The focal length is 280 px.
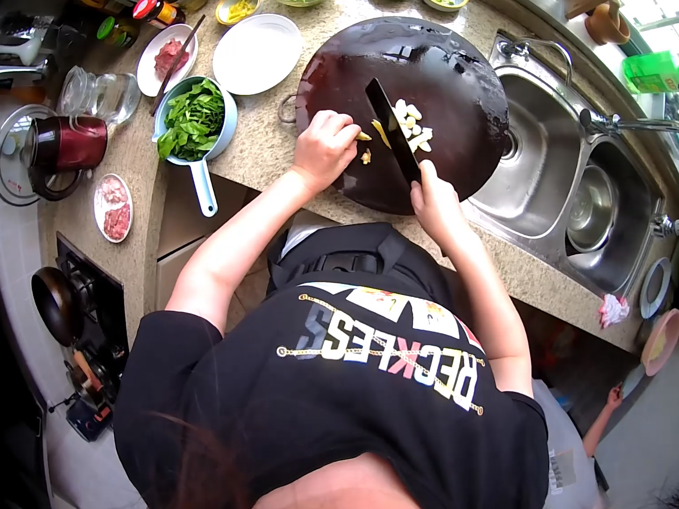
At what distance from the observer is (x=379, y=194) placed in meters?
0.440

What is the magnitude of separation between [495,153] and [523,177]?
29.8 centimetres

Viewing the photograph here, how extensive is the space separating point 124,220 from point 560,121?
1182mm

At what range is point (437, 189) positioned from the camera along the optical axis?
0.346 m

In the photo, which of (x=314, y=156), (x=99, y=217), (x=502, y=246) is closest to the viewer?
(x=314, y=156)

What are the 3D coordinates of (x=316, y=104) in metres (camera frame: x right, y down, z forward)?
(-0.039, -0.249, 0.412)

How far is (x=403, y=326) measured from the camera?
20.6 cm

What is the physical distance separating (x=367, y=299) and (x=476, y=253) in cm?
19.4

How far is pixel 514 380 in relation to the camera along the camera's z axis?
25.9 centimetres

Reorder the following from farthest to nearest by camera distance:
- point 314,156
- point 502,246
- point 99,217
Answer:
point 99,217 → point 502,246 → point 314,156

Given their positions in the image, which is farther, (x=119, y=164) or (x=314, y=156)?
(x=119, y=164)

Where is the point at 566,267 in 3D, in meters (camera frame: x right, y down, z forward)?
(0.574, 0.037, 0.526)

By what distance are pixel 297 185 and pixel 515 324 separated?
0.362m

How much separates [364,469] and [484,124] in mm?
501

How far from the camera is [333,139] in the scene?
35.7 centimetres

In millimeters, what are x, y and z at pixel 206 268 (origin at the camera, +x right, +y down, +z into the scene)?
(-173, 19, 330)

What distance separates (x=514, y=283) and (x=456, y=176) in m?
0.290

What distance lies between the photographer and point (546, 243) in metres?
0.515

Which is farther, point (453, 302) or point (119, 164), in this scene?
point (119, 164)

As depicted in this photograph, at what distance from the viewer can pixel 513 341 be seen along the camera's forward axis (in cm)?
30.5

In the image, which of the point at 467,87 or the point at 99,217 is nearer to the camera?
the point at 467,87

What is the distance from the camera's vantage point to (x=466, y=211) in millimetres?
517

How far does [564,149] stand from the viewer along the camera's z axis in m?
0.541
